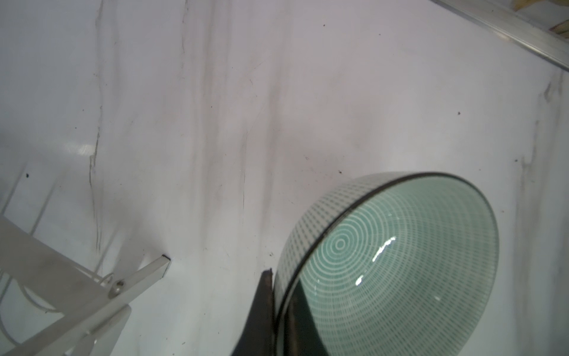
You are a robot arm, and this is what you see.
Q1. Can you tell how much farther the camera is from the surface at column 270, row 92 than from the surface at column 260, row 327? A rough figure will do. Spell it out.
A1. thirteen centimetres

Q2. What is the depth value of the surface at column 314, row 149? A rough figure will do. Spell it out.
A2. nineteen centimetres

Q3. camera to the surface at column 105, row 191 distance pls
A rough figure will do. Spell it out.
A3. twenty-one centimetres

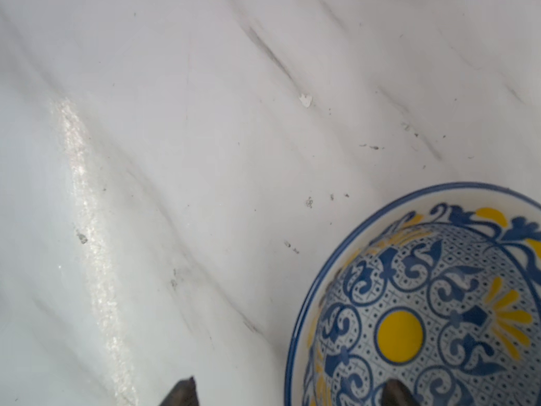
Q4. What is the depth value of the surface at column 161, row 24? A rough figure will do. Spell it out.
A4. sixteen centimetres

Q5. camera to the surface at column 140, row 254 distance pls
A rough figure will do. Spell it out.
A5. sixteen centimetres

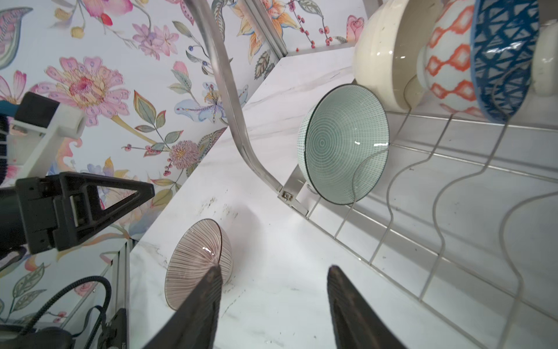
Q6. What is the depth value of the surface at column 495, row 73? A rough figure will do. Spell it out.
A6. thirteen centimetres

Q7. camera to the surface at column 103, row 247 distance pls
A rough figure will do. Spell it out.
A7. fifty-six centimetres

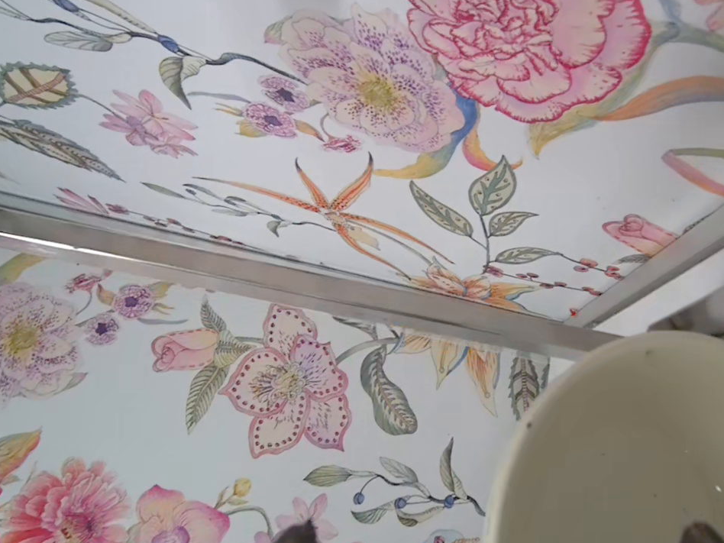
Q8. What is the depth value of the surface at column 567, row 51? A rough figure will do. Spell it out.
A8. twenty-five centimetres

Q9. camera to the surface at column 659, row 179 distance pls
A rough figure will do. Spell it out.
A9. thirty-one centimetres

